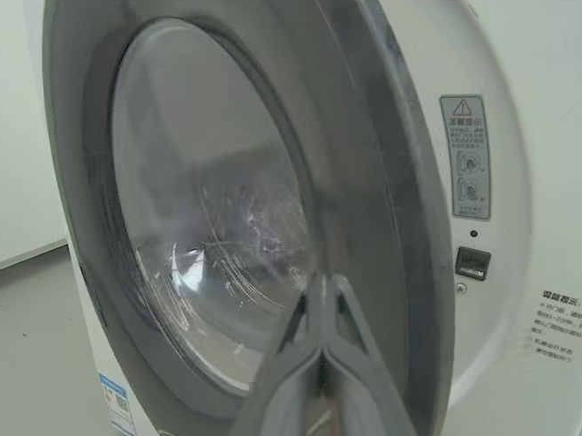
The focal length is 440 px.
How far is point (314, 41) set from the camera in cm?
14.1

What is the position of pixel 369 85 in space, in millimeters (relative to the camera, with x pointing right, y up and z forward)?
(23, 39, 133)

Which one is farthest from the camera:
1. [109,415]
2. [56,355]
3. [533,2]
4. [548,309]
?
[56,355]

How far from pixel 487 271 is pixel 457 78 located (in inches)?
4.73

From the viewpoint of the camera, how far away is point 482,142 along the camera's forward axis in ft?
0.842

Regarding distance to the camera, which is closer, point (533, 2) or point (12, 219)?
point (533, 2)

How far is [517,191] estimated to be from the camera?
0.819 feet

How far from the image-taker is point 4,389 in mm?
739

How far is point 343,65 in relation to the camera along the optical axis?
135 mm

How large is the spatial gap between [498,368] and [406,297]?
0.181 metres

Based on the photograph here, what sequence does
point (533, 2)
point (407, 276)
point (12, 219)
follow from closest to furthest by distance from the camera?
point (407, 276), point (533, 2), point (12, 219)

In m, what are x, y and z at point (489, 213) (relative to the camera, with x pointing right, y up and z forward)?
(0.121, 0.003, 0.265)

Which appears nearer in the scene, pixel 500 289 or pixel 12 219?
pixel 500 289

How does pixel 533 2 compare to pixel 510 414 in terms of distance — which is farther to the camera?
pixel 510 414

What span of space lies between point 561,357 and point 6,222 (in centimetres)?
113.2

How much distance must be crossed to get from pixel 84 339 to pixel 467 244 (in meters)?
0.829

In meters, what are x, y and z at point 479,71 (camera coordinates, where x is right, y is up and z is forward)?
(0.104, 0.081, 0.243)

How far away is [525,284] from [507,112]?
0.100 metres

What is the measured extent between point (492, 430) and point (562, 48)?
9.61 inches

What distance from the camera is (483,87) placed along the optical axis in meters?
0.245

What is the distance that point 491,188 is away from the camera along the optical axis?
26.1 centimetres

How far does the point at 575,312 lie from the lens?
241mm

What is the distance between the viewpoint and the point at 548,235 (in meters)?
0.237
